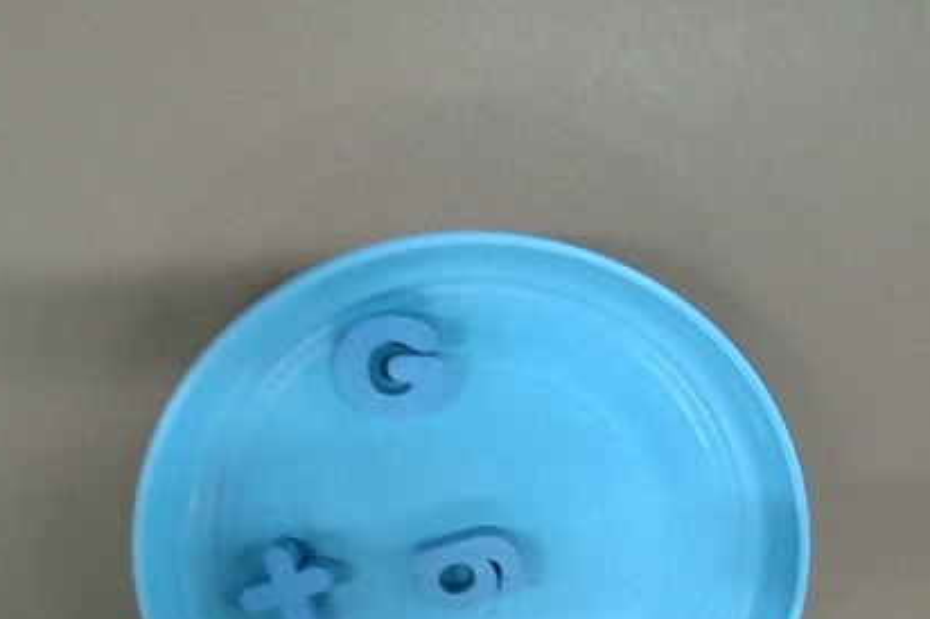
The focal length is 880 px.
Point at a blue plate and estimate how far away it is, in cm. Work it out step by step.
Position in the image: (572, 416)
Opposite edges: (139, 499), (807, 505)
Size in the image = √((807 - 139)² + (505 - 499)²) = 668 px
Real size ≈ 19.2 cm
Depth = focal length × real size / size in the image = 880 × 19.2 / 668 = 25.3 cm
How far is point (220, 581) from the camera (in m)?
0.270
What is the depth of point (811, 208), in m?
0.257
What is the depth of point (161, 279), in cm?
25.5
